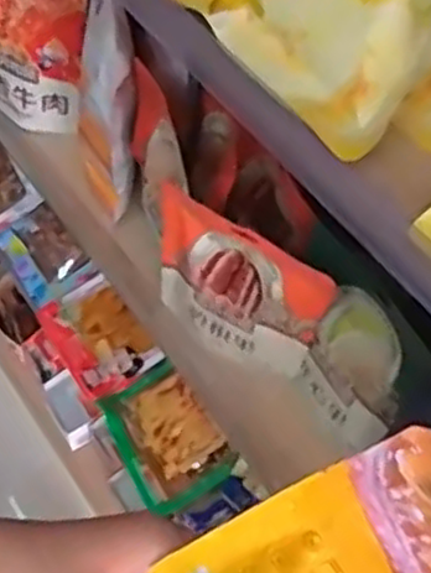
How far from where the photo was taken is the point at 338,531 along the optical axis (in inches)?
11.67

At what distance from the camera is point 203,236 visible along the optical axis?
24.33 inches

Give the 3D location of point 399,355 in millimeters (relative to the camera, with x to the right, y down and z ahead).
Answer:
(118, 45, 577)

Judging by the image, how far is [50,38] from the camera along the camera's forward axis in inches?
29.17

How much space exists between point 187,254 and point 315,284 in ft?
0.328

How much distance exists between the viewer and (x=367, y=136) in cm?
38.4

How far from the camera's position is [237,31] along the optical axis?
420 millimetres

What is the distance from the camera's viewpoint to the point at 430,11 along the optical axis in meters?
0.387

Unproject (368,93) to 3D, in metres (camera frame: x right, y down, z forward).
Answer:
(0.067, -0.087, 0.392)

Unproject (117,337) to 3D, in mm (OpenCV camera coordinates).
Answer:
(-128, 65, 1073)

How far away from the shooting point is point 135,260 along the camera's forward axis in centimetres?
79.3

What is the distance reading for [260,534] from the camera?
31.2 cm

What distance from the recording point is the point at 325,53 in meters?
0.390

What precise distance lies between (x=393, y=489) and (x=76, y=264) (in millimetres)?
875
